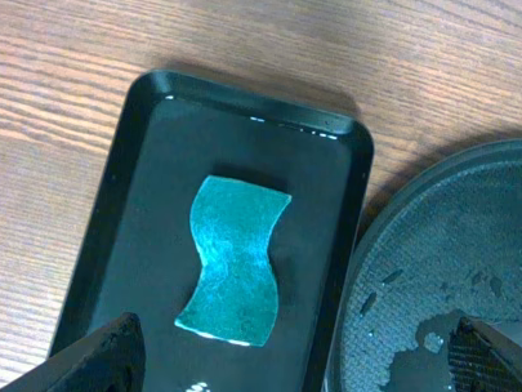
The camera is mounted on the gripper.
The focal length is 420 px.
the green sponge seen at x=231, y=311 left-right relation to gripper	Left.
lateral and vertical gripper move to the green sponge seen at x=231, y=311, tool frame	4.7 cm to the left and 13.9 cm down.
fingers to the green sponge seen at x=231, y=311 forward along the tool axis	16.1 cm.
